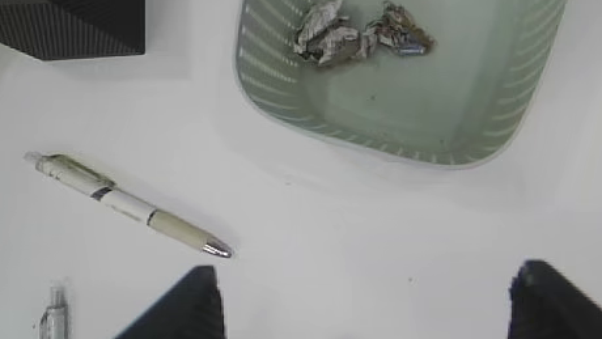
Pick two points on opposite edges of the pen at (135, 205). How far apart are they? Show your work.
Actual size: about 15.2 cm
Edge pixels: (30, 152), (232, 255)
Apparent size = sqrt((232 - 30)^2 + (255 - 152)^2) = 227 px
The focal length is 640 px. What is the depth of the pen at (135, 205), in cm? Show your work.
Distance = focal length * actual size / apparent size = 640 * 15.2 / 227 = 42.9 cm
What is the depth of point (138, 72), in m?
0.423
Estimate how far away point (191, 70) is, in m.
0.419
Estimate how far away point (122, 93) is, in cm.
42.2
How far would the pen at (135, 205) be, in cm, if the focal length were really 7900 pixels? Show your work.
Distance = focal length * actual size / apparent size = 7900 * 15.2 / 227 = 529.0 cm
